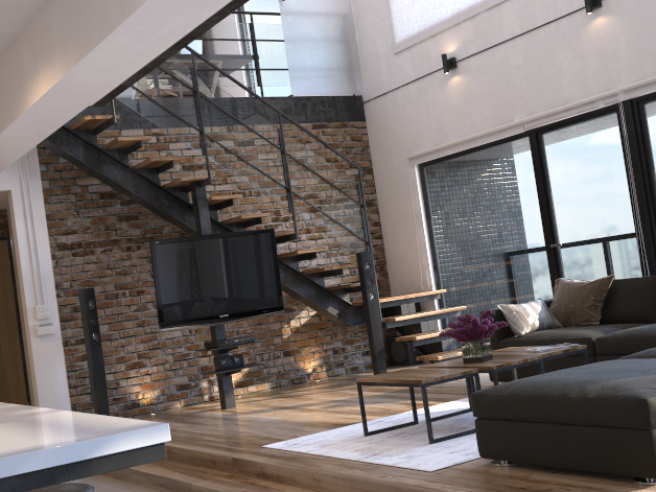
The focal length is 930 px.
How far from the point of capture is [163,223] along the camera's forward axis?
8.73 metres

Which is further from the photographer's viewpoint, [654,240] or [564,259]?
[564,259]

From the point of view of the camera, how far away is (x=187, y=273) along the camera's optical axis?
7769mm

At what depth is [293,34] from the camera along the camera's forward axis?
9.71 meters

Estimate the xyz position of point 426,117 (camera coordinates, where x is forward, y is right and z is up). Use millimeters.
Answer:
(9354, 981, 1283)

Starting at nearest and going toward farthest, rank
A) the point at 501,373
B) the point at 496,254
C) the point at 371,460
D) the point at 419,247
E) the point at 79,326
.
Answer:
the point at 371,460, the point at 501,373, the point at 79,326, the point at 496,254, the point at 419,247

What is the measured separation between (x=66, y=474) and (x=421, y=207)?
316 inches

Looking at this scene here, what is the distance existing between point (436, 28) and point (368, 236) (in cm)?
216

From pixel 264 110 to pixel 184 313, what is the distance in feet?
8.87

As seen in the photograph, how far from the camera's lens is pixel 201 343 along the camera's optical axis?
880 centimetres

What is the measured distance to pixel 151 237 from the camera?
340 inches

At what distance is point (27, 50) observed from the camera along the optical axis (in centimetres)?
529

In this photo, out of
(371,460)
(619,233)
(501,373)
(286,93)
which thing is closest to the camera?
(371,460)

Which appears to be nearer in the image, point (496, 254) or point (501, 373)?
point (501, 373)

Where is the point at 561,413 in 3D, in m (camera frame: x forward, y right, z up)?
(3.93, 0.97, -0.70)

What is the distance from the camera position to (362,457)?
494cm

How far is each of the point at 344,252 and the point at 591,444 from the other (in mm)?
6126

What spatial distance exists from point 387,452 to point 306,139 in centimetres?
529

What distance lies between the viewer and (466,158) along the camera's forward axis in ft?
29.6

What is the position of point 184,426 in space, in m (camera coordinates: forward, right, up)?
(7.20, -1.13, -1.42)

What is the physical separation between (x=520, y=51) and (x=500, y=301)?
2.30 meters

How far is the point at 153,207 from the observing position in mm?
8158
